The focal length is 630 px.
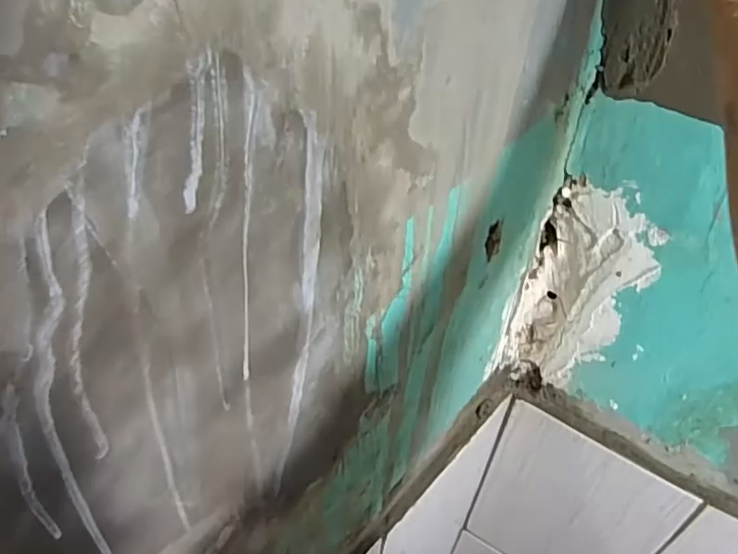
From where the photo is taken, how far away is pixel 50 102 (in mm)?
130

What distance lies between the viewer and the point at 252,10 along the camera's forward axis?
168 millimetres

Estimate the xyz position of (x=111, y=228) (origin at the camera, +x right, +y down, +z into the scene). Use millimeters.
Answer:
(-73, -12, 167)

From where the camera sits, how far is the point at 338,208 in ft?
0.852

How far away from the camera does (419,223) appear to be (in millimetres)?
333

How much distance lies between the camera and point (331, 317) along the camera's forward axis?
299 millimetres

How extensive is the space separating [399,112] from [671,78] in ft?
0.892

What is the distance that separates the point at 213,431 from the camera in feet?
0.851

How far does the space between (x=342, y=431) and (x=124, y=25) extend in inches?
11.35

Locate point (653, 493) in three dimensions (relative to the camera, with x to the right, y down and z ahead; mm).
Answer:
(312, 253, 628)

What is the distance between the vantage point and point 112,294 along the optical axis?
0.586 feet

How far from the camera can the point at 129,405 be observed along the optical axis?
20.6 centimetres

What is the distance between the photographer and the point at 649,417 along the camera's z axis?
23.50 inches

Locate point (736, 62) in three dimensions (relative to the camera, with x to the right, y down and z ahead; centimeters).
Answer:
(17.9, -10.3, 25.6)
